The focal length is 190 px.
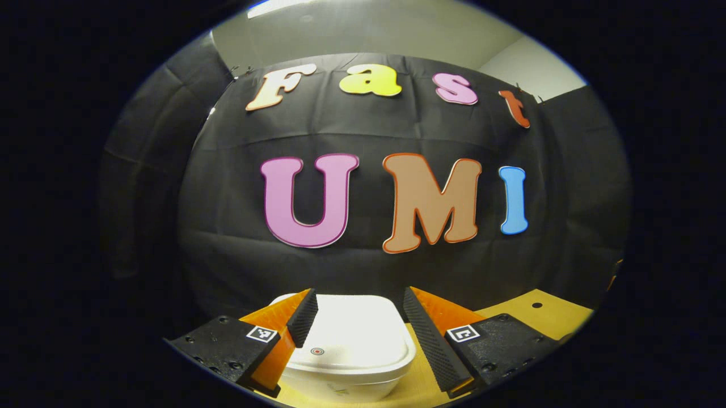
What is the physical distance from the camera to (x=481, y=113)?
1.566 feet

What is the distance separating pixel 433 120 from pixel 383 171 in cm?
27.3

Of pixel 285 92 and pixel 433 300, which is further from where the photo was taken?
pixel 285 92

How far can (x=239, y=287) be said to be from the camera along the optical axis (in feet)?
1.53

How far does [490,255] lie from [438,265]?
0.21 metres

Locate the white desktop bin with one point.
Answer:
(351,340)

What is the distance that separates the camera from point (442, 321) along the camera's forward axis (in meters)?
0.08

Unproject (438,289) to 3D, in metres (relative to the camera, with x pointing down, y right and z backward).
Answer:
(0.305, 0.244, -0.482)

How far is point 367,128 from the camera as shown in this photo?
48.1 centimetres

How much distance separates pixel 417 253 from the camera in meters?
0.48

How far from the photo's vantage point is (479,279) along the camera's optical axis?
1.579 feet

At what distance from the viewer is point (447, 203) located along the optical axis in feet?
1.53

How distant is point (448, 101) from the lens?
491mm

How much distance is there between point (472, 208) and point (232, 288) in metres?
0.88

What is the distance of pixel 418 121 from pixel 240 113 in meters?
0.68

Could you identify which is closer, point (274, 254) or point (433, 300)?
point (433, 300)

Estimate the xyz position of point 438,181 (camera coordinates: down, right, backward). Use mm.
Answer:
(-79, 212, -465)
